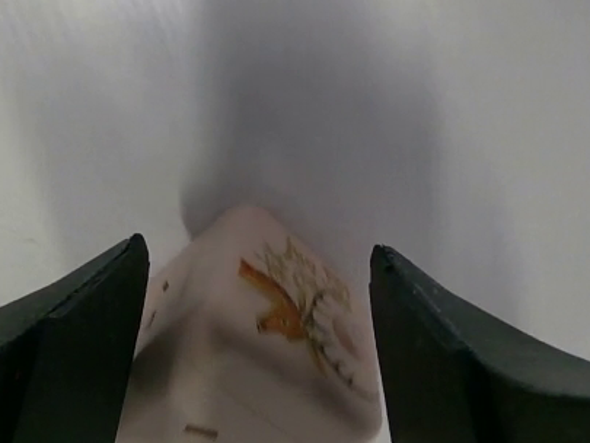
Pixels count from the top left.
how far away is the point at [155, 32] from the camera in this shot Estimated at 147 mm.
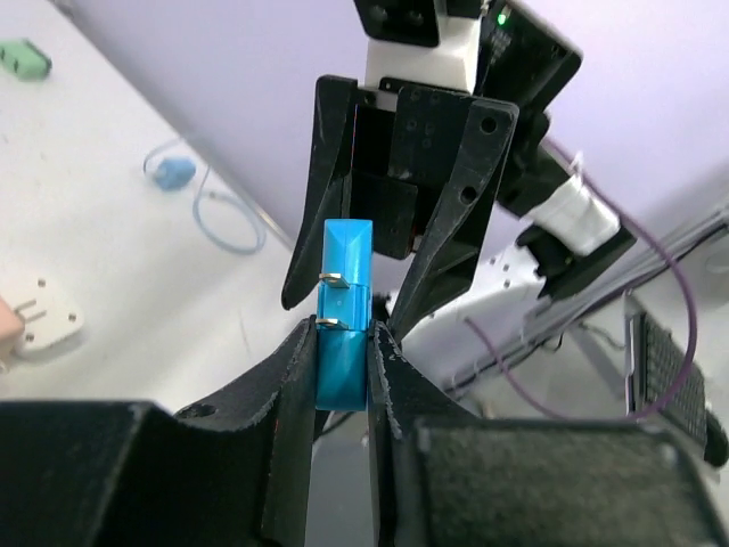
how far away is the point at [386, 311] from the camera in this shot Estimated at 530 mm.
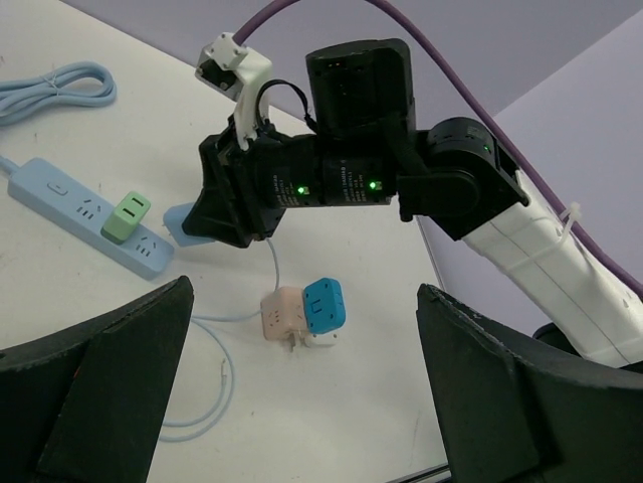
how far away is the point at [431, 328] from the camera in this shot Estimated at 131 mm.
